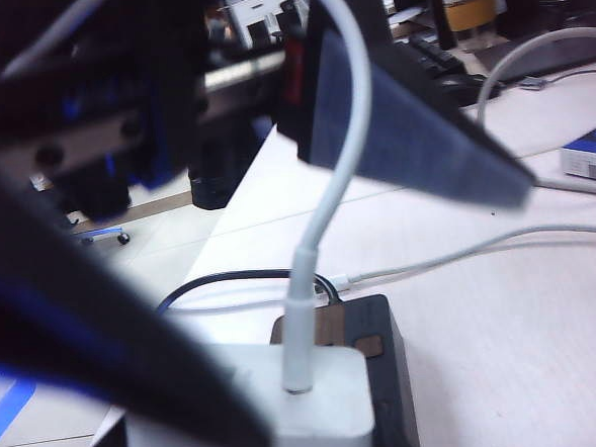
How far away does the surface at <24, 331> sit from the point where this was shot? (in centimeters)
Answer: Around 7.6 cm.
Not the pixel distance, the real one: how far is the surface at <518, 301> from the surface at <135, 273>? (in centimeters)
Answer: Just about 210.2 cm.
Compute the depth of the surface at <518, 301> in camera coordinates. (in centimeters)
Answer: Somewhere near 27.0 cm.
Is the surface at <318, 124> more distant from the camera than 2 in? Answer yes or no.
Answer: yes
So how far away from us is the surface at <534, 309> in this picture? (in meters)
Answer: 0.260 m.
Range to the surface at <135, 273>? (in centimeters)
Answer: Looks like 216.4 cm.
